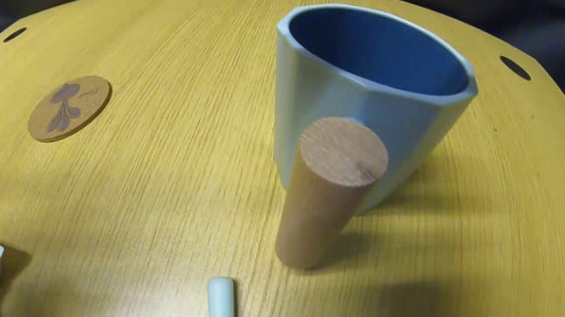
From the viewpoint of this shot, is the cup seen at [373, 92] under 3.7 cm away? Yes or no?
no
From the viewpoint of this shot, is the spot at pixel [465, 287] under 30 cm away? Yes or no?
yes
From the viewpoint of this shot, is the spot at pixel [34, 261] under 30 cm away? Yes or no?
yes
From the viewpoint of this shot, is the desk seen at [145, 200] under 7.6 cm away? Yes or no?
no
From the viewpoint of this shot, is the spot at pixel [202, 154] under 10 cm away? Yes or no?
no
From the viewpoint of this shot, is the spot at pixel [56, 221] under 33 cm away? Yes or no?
yes
